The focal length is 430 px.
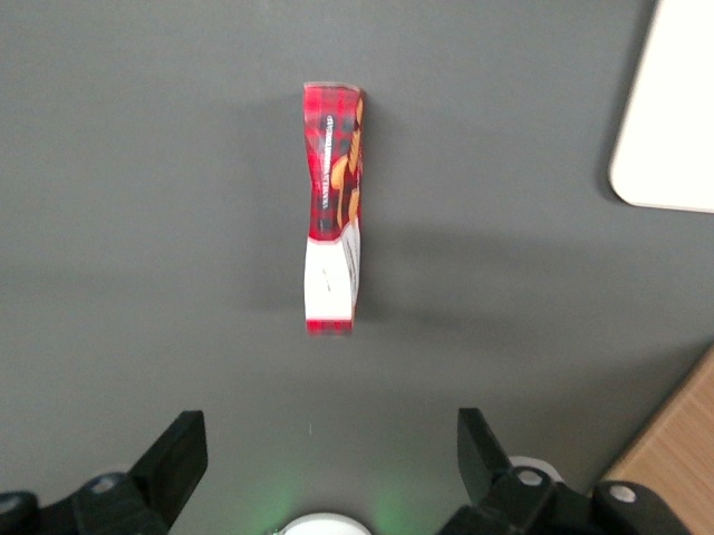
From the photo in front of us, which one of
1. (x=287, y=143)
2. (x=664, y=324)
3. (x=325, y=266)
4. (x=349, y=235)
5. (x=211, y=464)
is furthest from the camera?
(x=211, y=464)

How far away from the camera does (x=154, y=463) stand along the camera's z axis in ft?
0.374

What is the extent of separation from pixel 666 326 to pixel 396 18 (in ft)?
1.480

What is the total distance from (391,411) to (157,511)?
0.454 meters

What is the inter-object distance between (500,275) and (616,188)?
0.145 metres

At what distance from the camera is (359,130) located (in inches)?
15.65

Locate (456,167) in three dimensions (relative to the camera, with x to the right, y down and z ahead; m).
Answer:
(0.098, -0.108, 0.440)

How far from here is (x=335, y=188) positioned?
357 millimetres

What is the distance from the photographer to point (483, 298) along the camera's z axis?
0.490 meters

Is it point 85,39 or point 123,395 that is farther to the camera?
point 123,395

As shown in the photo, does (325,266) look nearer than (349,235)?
Yes

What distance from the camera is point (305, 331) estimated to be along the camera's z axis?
0.508 m

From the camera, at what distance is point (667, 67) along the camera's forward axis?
40.1 centimetres

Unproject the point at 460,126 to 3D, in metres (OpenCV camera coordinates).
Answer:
(0.099, -0.145, 0.425)

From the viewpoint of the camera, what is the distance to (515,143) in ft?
1.411

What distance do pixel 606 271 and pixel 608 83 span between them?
0.641 feet

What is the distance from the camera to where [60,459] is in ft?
1.909

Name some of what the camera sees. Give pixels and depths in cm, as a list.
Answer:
- tray [669, 123]: 41.8 cm
- box [335, 213]: 36.3 cm
